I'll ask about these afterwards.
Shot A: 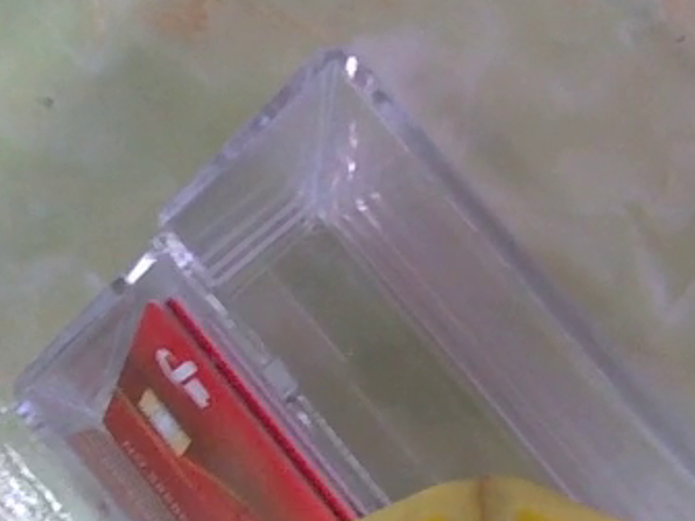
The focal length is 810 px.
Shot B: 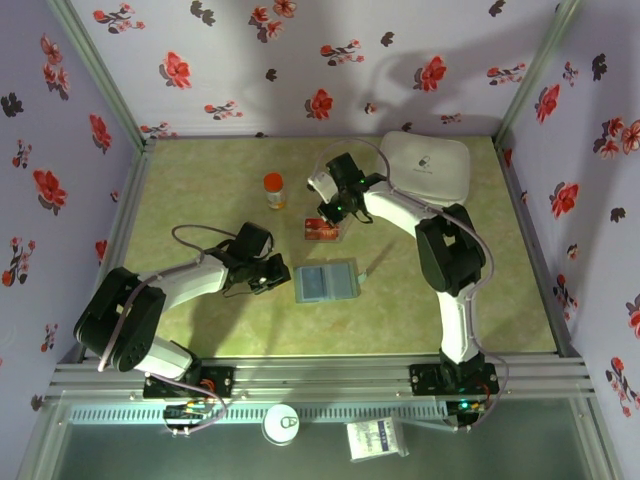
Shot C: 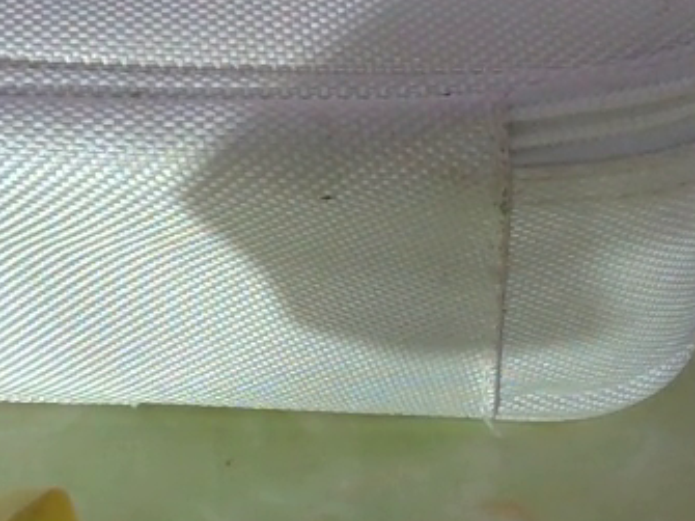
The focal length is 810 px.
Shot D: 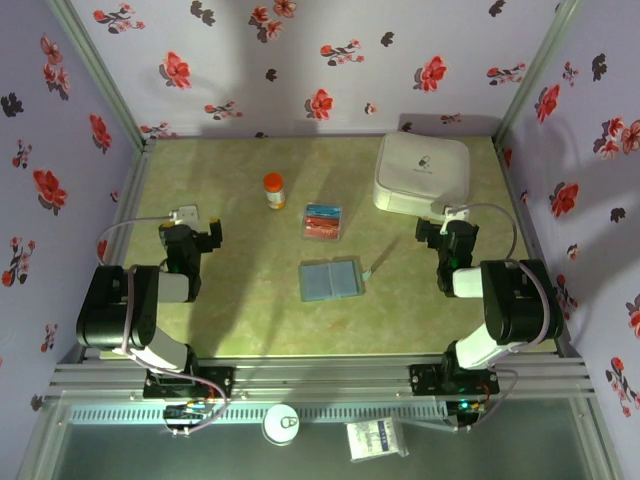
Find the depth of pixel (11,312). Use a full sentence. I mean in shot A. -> Measured from the camera, pixel (11,312) is 6.8 inches away.
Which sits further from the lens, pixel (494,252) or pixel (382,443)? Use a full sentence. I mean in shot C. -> Measured from the camera, the farther of pixel (382,443) and pixel (494,252) is pixel (382,443).
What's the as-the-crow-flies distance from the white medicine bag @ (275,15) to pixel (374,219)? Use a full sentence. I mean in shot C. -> A string stretched from the white medicine bag @ (275,15) to pixel (374,219) would measure 1.3 inches.
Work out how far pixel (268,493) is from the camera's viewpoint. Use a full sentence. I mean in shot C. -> The camera sees pixel (268,493) at a depth of 6.8 inches.
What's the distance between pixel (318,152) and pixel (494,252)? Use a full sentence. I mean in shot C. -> Between pixel (318,152) and pixel (494,252), the distance is 1.3 inches.
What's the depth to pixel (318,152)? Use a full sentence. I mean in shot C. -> The estimated depth of pixel (318,152) from the camera is 4.6 inches.
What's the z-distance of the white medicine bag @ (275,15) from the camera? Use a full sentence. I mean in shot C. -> The camera depth at the white medicine bag @ (275,15) is 4.8 inches.
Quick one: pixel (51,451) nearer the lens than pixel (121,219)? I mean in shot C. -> No
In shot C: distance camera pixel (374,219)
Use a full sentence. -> The z-distance from the camera to pixel (374,219) is 4.9 inches.
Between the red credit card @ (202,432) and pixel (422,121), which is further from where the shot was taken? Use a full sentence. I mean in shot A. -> Of pixel (422,121) and the red credit card @ (202,432), the one farther from the camera is pixel (422,121).
